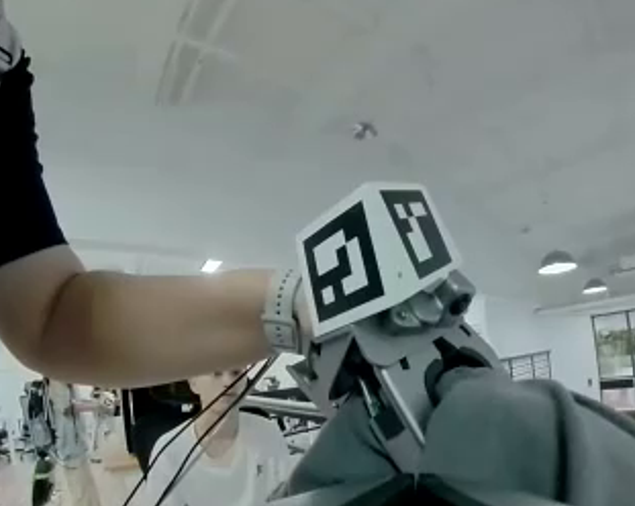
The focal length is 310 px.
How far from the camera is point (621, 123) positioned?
242.2 centimetres

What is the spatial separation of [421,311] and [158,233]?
125.69 inches

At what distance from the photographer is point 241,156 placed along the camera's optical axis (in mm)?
3271

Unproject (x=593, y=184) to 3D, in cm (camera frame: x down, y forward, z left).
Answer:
(-125.7, 338.0, -382.1)

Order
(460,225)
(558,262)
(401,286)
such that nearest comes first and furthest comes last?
(401,286)
(558,262)
(460,225)

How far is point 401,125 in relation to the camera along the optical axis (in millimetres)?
3249

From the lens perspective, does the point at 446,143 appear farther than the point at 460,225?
No

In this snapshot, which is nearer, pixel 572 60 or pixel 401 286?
pixel 401 286

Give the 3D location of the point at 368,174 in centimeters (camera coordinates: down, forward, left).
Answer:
(-98.4, 387.1, -59.6)

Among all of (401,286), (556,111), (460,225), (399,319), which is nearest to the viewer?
(401,286)

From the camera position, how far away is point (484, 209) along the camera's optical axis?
14.500ft

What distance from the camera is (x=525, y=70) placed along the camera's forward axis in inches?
92.51

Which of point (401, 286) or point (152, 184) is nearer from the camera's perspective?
point (401, 286)

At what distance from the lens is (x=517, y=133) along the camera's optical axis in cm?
305.5

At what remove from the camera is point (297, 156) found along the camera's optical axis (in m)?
3.519

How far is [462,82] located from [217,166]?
7.981 feet

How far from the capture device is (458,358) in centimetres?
18.0

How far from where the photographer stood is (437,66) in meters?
2.539

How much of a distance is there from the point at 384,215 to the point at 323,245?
0.132 ft

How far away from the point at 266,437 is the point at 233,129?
297.7cm

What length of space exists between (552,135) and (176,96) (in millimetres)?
3854

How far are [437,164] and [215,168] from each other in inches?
99.80

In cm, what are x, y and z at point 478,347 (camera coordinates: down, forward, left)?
(6.5, 18.9, -11.2)
